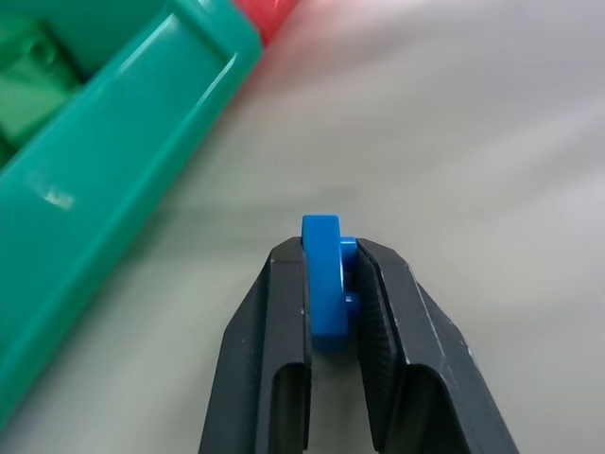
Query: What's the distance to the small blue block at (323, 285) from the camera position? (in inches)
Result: 3.3 in
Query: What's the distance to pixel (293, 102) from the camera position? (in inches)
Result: 5.4 in
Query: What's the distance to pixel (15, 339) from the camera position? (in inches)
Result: 2.7 in
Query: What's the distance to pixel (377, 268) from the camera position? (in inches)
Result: 3.1 in
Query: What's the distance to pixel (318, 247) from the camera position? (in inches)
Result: 3.5 in
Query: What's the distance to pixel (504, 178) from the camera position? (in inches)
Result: 4.3 in
